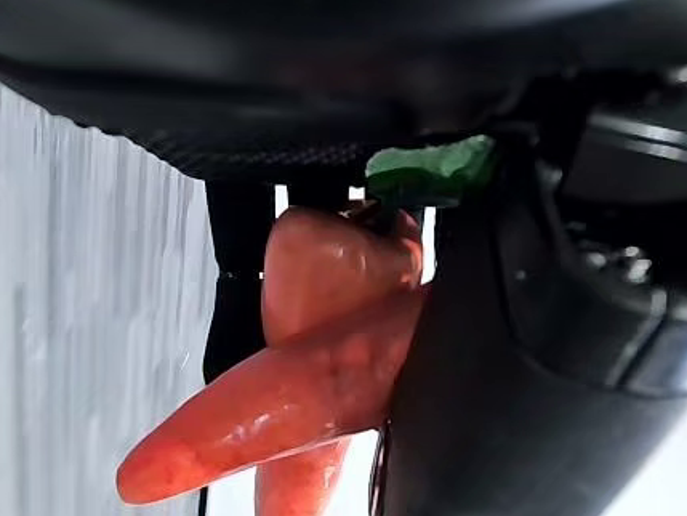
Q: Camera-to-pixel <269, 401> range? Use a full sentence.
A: Pixel <269, 401> appears at a camera distance of 10.4 cm.
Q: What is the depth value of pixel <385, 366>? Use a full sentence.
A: Pixel <385, 366> is at a depth of 10.4 cm.
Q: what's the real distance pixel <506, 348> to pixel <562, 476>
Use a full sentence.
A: The distance separating pixel <506, 348> and pixel <562, 476> is roughly 2.3 cm.
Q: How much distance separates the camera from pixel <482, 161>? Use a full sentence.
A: From the lens, pixel <482, 161> is about 7.0 cm away.
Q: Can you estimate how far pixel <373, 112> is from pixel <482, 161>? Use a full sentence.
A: Pixel <482, 161> and pixel <373, 112> are 1.9 cm apart.
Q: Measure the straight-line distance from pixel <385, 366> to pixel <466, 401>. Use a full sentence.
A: Pixel <385, 366> and pixel <466, 401> sit about 3.6 cm from each other.
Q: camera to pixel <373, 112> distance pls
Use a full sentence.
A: The camera's distance to pixel <373, 112> comes out to 6.0 cm.
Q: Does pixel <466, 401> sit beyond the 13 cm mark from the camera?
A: no
